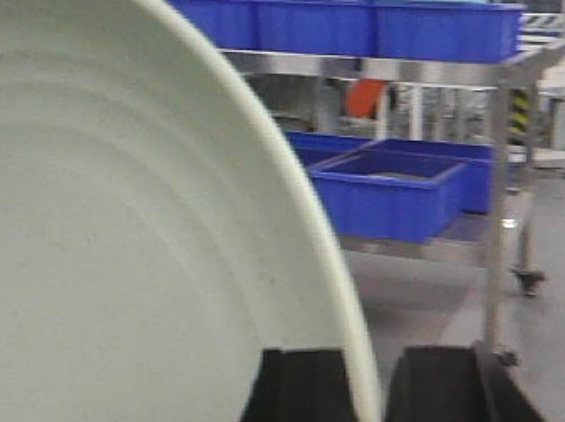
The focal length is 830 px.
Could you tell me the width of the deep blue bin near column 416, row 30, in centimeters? 14.3 centimeters
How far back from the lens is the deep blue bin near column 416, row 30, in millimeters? 2203 millimeters
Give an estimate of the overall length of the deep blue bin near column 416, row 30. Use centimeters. 37.5 centimeters
